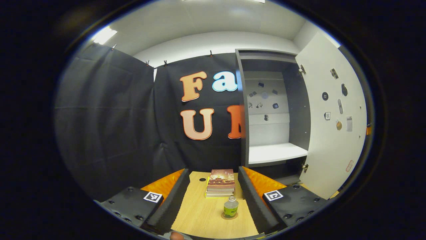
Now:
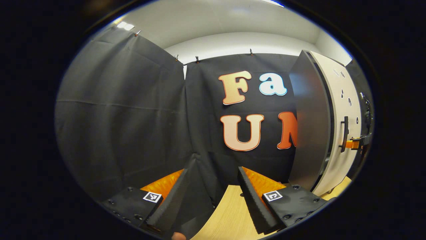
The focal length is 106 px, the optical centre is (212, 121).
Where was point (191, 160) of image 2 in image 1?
[160, 149]
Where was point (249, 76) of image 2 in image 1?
[205, 76]
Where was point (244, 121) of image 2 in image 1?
[198, 114]
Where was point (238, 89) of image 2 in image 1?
[194, 88]
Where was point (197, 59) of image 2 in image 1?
[166, 63]
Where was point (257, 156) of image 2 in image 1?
[212, 145]
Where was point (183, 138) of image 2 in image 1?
[152, 130]
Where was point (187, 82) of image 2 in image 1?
[156, 83]
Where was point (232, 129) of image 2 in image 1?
[189, 121]
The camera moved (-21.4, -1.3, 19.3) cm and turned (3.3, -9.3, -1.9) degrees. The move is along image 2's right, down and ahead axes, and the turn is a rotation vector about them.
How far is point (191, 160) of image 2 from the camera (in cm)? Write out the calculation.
In image 1: (160, 149)
Lens distortion: too large to triangulate
Depth by eye: about 82.8 cm
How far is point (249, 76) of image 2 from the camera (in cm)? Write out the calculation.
In image 1: (205, 76)
Lens distortion: too large to triangulate
Depth by eye: about 79.7 cm
